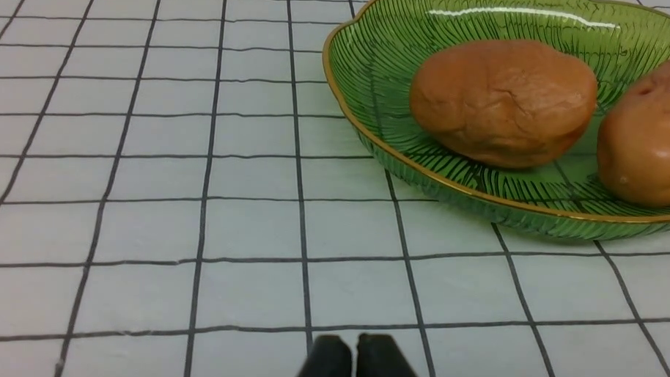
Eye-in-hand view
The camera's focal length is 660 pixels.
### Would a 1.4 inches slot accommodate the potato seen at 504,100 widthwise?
No

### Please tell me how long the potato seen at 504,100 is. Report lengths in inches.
3.6 inches

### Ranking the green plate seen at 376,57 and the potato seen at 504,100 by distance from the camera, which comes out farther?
The green plate

